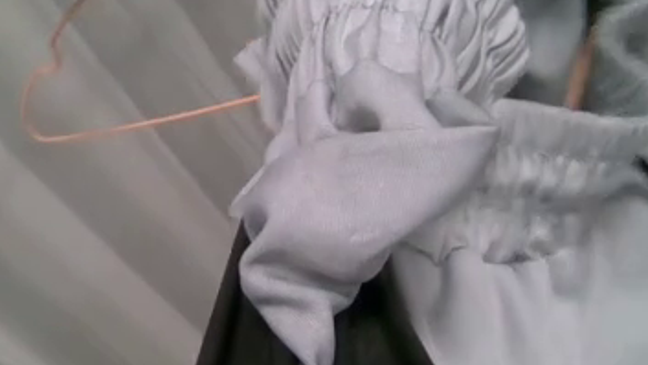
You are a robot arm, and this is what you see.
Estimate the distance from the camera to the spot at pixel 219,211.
around 124.2 centimetres
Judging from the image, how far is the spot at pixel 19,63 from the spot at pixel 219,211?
around 48.8 centimetres
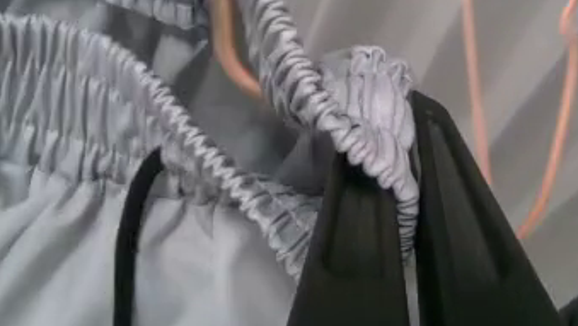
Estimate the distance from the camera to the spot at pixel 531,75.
around 97.1 centimetres
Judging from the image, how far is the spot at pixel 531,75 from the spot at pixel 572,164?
around 19.0 centimetres
